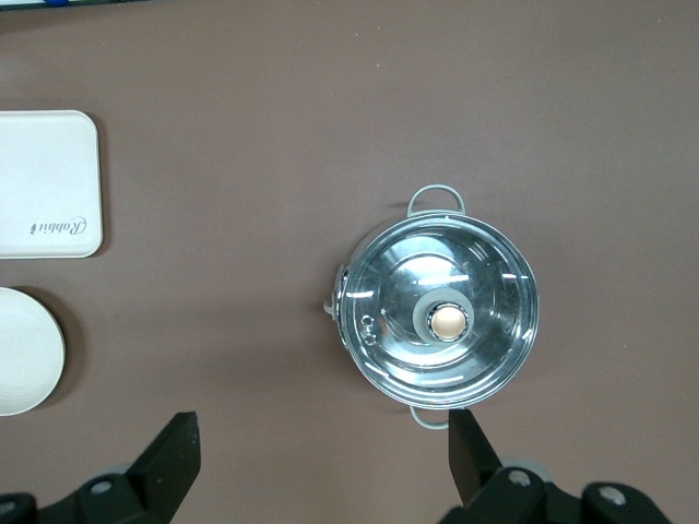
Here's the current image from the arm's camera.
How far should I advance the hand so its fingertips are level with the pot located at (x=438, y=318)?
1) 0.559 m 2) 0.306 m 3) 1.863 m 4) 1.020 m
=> 2
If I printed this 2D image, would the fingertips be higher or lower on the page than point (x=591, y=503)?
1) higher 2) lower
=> 1
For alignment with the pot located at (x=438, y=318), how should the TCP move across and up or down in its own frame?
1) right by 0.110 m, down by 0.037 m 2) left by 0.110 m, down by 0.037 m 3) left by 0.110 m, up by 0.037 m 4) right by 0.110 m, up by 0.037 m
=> 1
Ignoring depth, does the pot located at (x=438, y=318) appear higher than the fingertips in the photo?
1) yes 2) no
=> 1
